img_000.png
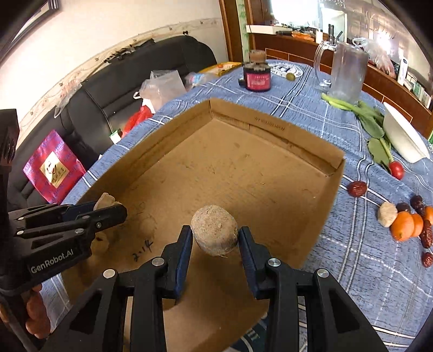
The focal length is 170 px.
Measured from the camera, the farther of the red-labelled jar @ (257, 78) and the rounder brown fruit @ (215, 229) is the red-labelled jar.
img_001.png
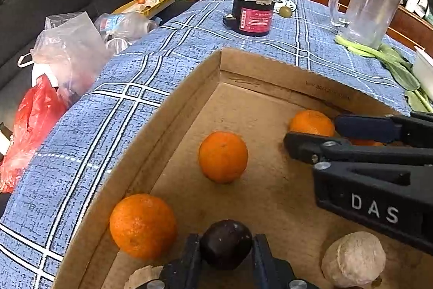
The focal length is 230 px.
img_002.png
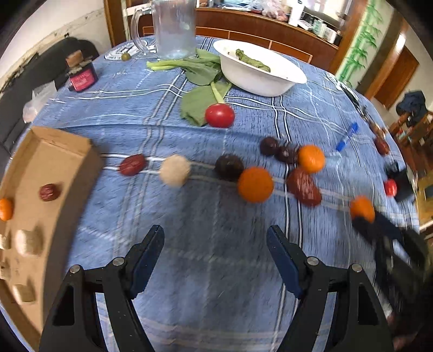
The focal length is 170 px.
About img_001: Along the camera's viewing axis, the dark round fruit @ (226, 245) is 11.2 cm out.
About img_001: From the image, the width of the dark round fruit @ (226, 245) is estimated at 2.8 cm.
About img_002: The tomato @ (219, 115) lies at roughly 16.9 cm from the camera.
